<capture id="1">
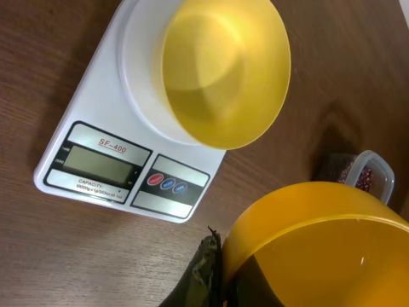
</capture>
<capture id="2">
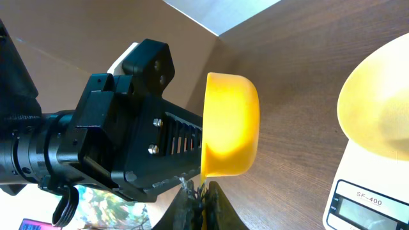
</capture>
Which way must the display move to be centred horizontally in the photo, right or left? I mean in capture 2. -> Left
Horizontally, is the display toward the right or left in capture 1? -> Left
